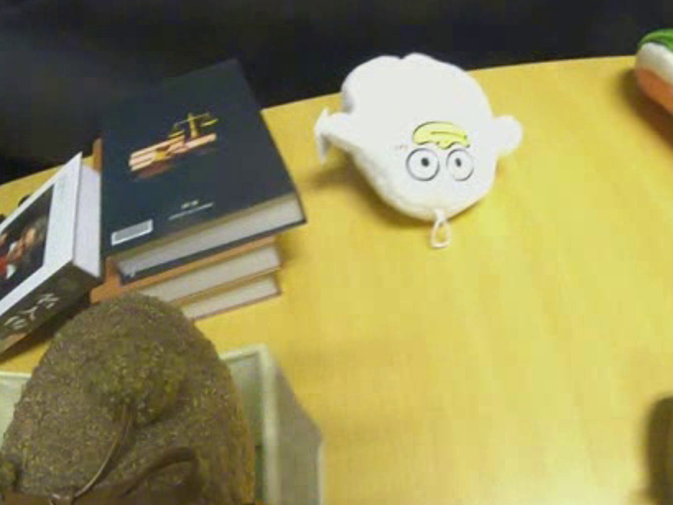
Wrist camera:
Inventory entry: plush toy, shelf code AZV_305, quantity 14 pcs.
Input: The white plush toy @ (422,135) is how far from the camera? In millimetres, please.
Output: Depth: 454 mm.
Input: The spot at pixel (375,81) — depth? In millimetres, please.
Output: The camera is 489 mm from the spot at pixel (375,81).
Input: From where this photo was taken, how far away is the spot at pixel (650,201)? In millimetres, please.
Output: Close to 486 mm.
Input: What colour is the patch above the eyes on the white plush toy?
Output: Yellow
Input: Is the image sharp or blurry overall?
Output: Blurry
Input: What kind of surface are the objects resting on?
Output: A light wooden table
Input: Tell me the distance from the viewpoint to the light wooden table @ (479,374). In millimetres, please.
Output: The camera is 400 mm from the light wooden table @ (479,374).
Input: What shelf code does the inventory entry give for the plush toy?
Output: The shelf code for the plush toy is AZV_305.
